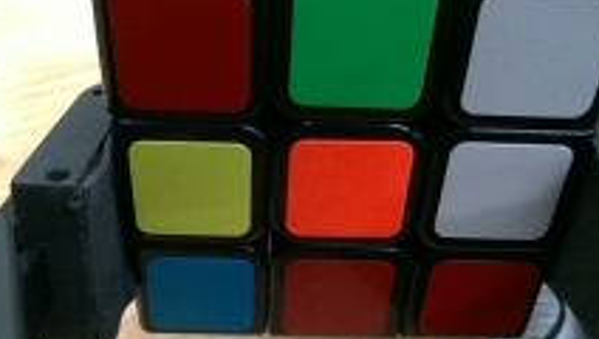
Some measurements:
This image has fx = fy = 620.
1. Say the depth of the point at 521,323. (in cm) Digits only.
10.2
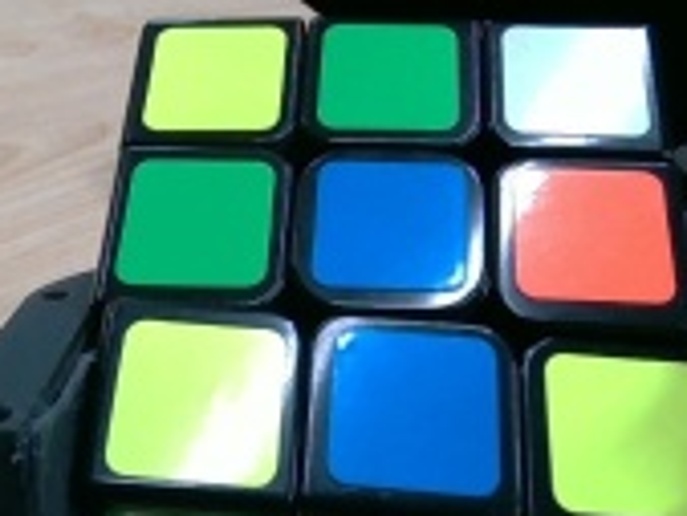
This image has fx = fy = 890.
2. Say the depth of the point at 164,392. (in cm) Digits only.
8.4
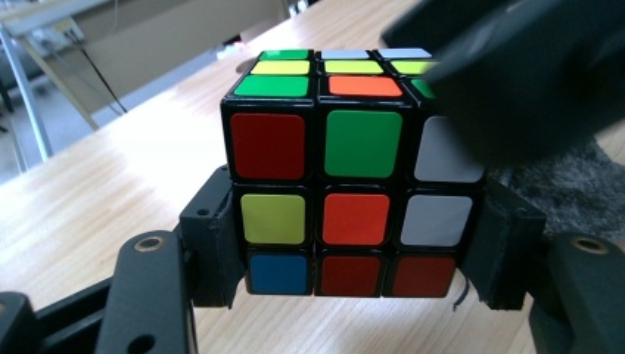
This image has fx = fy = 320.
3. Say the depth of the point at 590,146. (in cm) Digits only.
16.7
